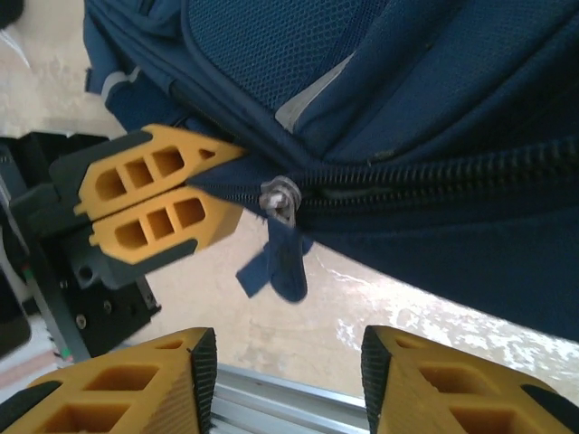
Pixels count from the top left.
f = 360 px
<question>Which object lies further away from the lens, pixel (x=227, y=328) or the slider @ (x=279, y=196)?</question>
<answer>Pixel (x=227, y=328).</answer>
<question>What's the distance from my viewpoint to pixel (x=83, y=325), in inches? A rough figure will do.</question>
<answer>Around 5 in.</answer>
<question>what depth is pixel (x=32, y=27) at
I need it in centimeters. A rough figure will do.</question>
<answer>Around 43 cm.</answer>
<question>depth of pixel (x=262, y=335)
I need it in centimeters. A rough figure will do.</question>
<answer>Around 32 cm.</answer>
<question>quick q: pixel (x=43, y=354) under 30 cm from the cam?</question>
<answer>Nope.</answer>
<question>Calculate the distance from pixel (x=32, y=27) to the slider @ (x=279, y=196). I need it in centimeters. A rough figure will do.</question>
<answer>Around 51 cm.</answer>
